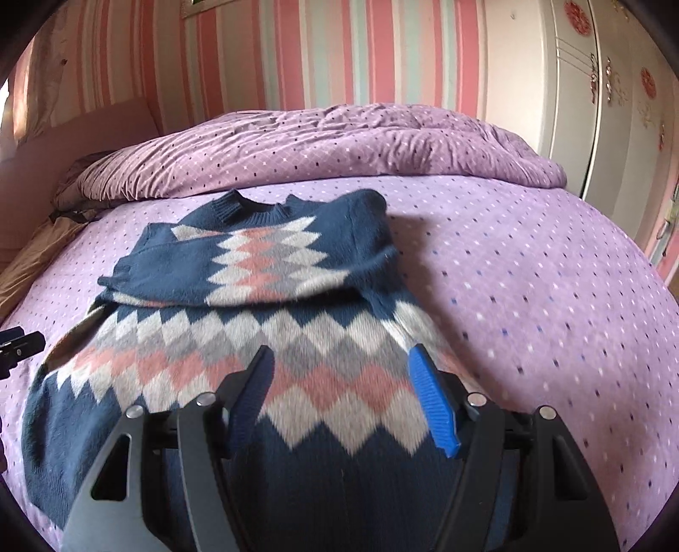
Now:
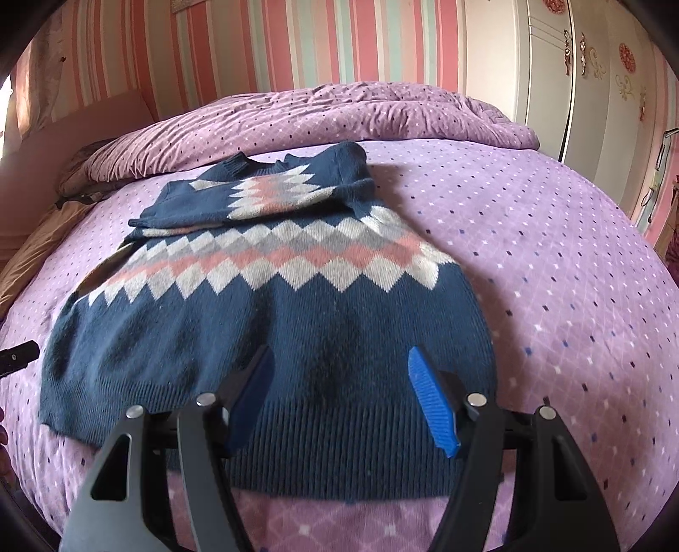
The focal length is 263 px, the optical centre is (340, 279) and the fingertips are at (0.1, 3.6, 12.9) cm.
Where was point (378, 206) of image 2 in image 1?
[405, 302]
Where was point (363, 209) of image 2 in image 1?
[384, 307]
